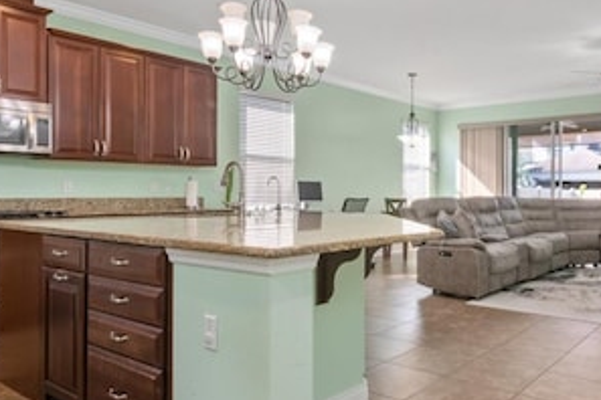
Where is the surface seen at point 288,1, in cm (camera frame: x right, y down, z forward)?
(-6, -170, 447)

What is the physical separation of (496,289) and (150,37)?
4.37 meters

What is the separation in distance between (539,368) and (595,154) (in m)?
6.11

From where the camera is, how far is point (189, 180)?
583cm

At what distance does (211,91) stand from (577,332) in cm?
422

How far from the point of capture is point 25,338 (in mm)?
3023

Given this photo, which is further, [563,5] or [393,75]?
[393,75]

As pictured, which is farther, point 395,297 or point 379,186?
point 379,186

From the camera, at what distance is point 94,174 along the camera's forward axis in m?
5.26

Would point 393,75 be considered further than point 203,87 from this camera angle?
Yes

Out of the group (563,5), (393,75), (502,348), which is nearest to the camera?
(502,348)

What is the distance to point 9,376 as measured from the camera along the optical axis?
321cm

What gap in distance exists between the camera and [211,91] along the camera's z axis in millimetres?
5730

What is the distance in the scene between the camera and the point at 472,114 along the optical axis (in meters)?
9.05

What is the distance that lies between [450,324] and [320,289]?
7.32 ft

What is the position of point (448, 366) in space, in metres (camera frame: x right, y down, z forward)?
(0.93, 1.02, 3.12)

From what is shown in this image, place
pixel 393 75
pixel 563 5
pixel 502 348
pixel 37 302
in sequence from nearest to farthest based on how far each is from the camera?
pixel 37 302 < pixel 502 348 < pixel 563 5 < pixel 393 75

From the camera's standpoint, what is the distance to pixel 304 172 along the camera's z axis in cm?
708

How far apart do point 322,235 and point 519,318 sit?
9.50ft

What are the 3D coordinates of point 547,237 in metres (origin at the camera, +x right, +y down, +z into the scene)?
(3.13, 0.47, 6.13)

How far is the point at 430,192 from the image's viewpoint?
949 cm

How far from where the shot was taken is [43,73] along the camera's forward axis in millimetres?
4622

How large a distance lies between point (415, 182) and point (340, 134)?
2252 mm
